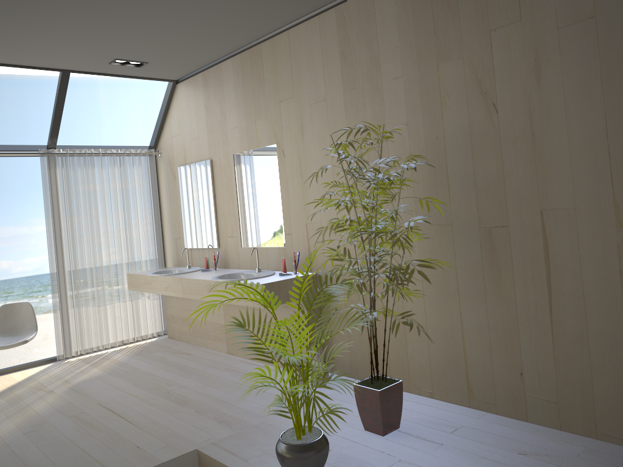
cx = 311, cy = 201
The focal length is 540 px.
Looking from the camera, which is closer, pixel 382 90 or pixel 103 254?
pixel 382 90

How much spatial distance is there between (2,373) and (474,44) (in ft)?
16.2

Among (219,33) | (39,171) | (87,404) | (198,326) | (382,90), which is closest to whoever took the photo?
(382,90)

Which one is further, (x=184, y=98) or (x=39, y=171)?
(x=39, y=171)

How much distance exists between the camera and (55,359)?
5.32 metres

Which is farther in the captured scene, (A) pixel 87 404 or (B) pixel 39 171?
(B) pixel 39 171

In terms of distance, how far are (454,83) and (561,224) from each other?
102 centimetres

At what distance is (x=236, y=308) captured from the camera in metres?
4.85

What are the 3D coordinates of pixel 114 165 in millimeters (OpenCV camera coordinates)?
(-2094, -378, 5731)

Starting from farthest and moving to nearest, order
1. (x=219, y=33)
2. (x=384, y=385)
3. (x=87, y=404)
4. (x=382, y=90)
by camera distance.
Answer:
1. (x=219, y=33)
2. (x=87, y=404)
3. (x=382, y=90)
4. (x=384, y=385)

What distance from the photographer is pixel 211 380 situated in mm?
4244

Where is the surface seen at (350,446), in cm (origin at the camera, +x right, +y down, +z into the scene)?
(21, 131, 288)

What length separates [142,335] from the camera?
19.2ft

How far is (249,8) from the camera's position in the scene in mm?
3873

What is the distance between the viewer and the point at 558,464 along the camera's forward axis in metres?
2.50

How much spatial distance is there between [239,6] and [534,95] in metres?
2.11

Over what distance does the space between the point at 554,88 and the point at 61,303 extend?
15.8 feet

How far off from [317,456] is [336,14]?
2893 mm

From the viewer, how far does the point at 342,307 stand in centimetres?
402

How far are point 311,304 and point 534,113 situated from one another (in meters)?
1.54

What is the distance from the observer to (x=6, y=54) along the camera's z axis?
4377mm

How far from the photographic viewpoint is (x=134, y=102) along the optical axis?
616 inches

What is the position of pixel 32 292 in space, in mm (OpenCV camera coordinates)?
(-7384, 2409, 14256)
